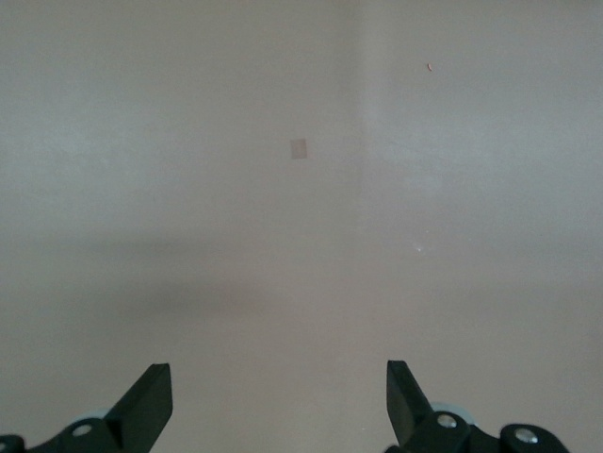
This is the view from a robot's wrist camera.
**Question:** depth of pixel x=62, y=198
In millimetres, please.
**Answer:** 557 mm

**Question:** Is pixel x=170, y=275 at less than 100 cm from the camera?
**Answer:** yep

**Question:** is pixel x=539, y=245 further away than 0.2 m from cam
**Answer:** yep

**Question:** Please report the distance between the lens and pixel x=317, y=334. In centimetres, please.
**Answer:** 59.2 cm

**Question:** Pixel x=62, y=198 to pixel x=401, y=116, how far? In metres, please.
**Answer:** 0.536 m

